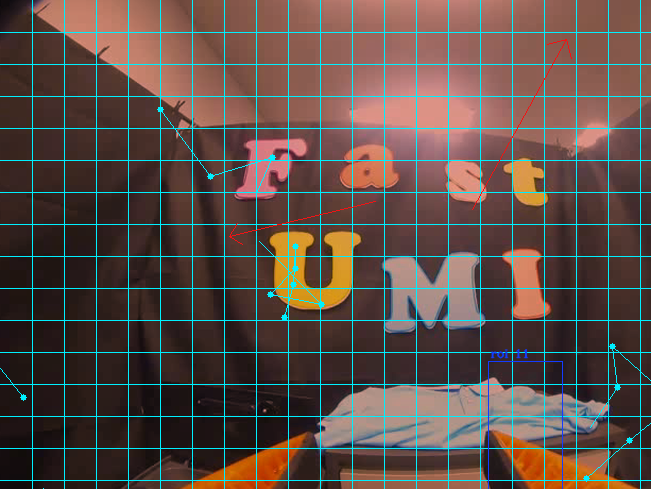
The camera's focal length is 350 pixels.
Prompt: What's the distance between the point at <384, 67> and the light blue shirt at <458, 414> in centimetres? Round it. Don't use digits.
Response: two hundred seventy-one centimetres

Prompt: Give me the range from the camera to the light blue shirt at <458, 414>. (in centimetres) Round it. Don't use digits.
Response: forty-one centimetres

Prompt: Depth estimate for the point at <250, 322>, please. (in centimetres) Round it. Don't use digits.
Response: one hundred sixteen centimetres

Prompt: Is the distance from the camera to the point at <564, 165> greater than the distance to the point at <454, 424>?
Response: yes

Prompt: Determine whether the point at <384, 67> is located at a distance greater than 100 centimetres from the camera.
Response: yes

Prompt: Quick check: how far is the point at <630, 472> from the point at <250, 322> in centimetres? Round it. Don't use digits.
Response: one hundred thirty-nine centimetres

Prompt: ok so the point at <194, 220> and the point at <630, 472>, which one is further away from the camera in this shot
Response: the point at <194, 220>

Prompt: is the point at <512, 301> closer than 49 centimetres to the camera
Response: no

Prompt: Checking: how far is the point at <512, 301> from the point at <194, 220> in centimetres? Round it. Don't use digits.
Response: one hundred twenty-one centimetres

